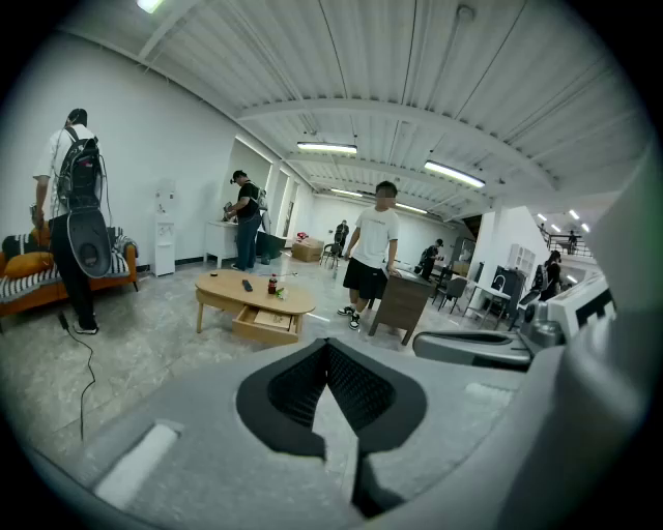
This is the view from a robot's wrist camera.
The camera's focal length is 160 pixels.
<question>Does pixel x=233, y=147 sit beyond the 2 metres mark from the camera?</question>
<answer>yes</answer>
<question>Is pixel x=291, y=213 farther from the camera than pixel x=394, y=340, or is it the other way around?</question>
<answer>pixel x=291, y=213</answer>
<question>Which is at less depth: pixel x=452, y=199 or pixel x=445, y=143?</question>
<answer>pixel x=445, y=143</answer>
<question>closer one? pixel x=217, y=187 / pixel x=356, y=175</question>
<answer>pixel x=217, y=187</answer>
